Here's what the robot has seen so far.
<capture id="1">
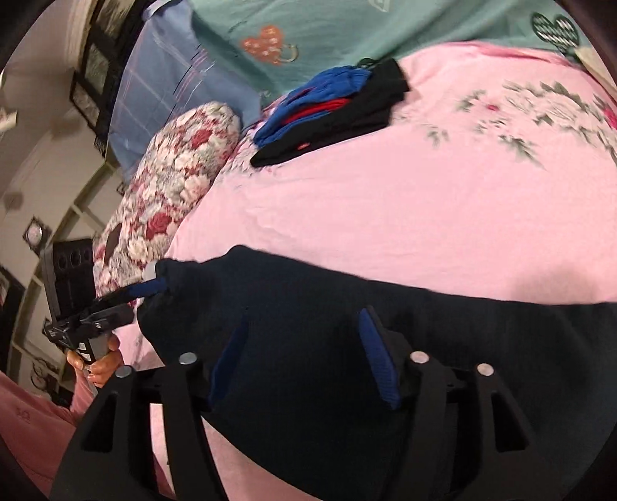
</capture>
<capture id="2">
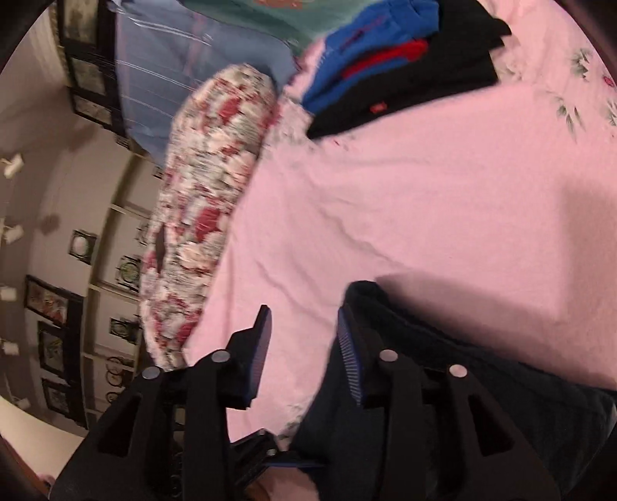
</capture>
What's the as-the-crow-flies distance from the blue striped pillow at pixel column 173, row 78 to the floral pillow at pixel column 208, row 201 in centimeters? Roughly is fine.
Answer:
roughly 62 centimetres
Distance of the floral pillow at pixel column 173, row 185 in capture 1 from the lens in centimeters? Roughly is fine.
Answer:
roughly 54 centimetres
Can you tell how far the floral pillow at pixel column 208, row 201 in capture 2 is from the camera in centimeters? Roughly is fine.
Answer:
roughly 49 centimetres
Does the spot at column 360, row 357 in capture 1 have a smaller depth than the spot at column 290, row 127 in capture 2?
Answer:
yes
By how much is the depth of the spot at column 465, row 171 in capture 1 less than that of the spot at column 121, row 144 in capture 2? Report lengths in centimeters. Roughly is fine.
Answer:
145 centimetres
